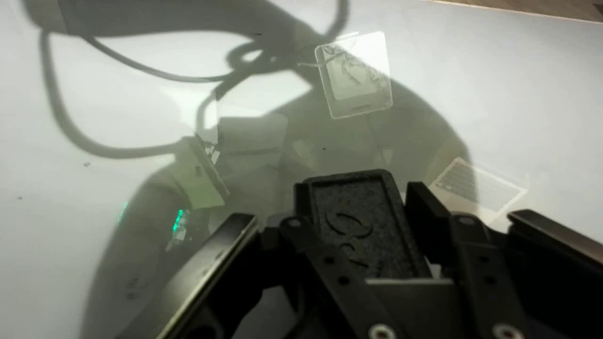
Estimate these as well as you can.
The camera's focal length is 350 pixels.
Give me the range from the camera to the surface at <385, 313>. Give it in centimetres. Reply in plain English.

Roughly 7 centimetres.

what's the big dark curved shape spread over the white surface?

a shadow

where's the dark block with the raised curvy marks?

between the gripper's jaws

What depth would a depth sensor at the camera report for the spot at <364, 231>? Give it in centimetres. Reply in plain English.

I'd estimate 16 centimetres.

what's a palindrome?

It's a word or phrase that reads the same forwards and backwards, like "level".

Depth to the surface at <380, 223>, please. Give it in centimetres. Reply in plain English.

Maybe 16 centimetres.

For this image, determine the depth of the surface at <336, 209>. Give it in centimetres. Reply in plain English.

It's 16 centimetres away.

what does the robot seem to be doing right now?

It seems to be holding a dark block over a shiny white surface.

